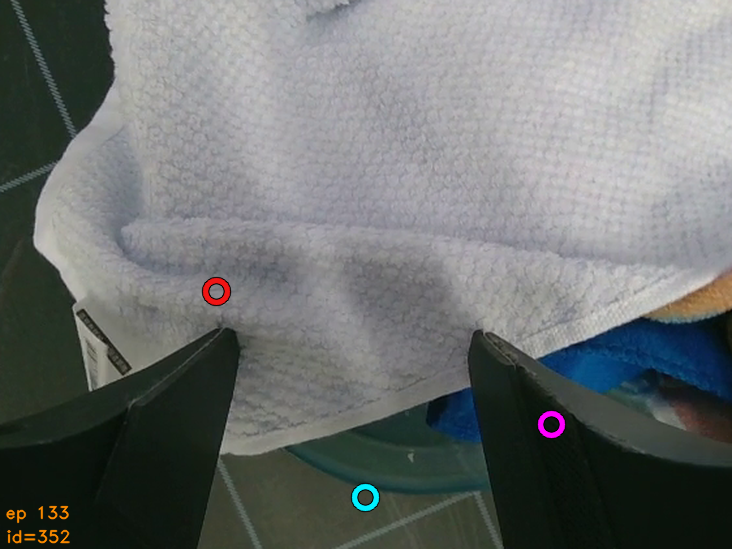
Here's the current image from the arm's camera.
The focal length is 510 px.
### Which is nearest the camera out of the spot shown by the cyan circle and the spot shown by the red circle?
The nearer to the camera, of the spot shown by the cyan circle and the spot shown by the red circle, is the spot shown by the red circle.

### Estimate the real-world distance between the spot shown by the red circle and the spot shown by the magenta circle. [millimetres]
The actual distance between the spot shown by the red circle and the spot shown by the magenta circle is close to 99 mm.

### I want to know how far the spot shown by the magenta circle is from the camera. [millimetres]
Measured from the camera, the spot shown by the magenta circle is 90 mm away.

